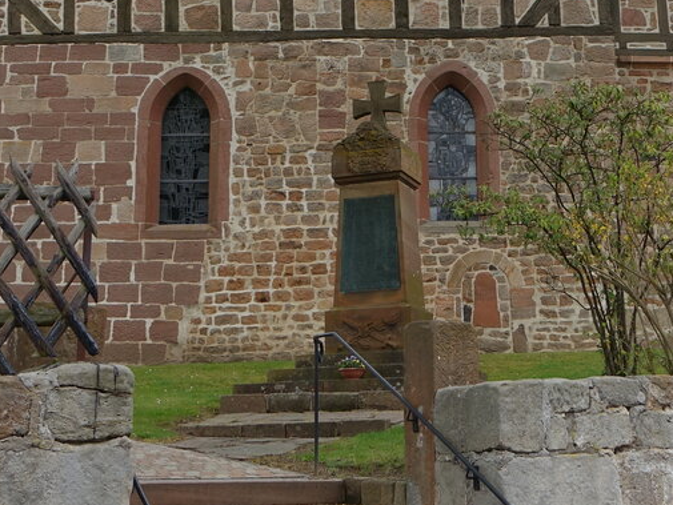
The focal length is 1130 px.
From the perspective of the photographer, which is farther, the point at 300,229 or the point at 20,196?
the point at 300,229

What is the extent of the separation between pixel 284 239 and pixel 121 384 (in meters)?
10.5

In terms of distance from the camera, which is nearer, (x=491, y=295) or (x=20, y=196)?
(x=20, y=196)

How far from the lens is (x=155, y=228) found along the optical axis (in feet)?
47.7

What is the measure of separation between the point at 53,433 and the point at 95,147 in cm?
1099

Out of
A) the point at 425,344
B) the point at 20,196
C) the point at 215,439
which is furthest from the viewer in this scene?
the point at 215,439

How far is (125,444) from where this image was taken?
4077 mm

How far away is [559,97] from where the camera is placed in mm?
10513

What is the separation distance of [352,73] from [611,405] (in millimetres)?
9968

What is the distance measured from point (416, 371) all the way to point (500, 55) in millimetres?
9896

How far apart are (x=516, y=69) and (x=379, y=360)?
6.14 metres

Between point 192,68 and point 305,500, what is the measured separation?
946 centimetres

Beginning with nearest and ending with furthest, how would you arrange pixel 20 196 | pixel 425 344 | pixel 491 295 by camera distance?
1. pixel 20 196
2. pixel 425 344
3. pixel 491 295

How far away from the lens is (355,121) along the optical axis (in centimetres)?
1456

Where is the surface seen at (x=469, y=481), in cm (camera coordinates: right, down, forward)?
(59, 101, 511)

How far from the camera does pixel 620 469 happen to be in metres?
5.24

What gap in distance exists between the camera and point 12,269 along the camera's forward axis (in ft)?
45.5

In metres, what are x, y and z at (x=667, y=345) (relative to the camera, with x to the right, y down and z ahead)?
(1.93, 0.54, 6.62)

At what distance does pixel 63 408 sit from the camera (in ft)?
13.2

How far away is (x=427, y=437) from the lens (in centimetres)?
548

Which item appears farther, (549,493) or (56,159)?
(56,159)

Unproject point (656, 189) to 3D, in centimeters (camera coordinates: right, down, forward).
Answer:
(209, -41, 733)

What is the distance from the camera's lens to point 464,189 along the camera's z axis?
1465 centimetres
